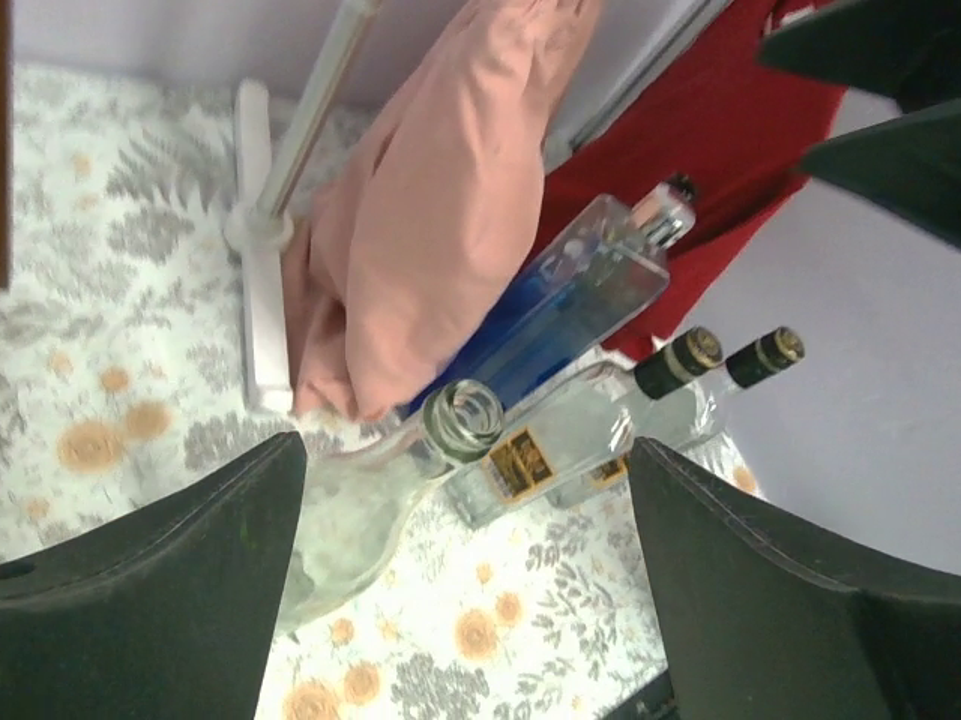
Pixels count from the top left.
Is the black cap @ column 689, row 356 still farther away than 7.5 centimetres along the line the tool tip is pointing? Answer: Yes.
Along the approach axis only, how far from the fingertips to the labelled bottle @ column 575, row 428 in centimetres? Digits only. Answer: 18.1
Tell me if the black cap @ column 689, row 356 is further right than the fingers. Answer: Yes.
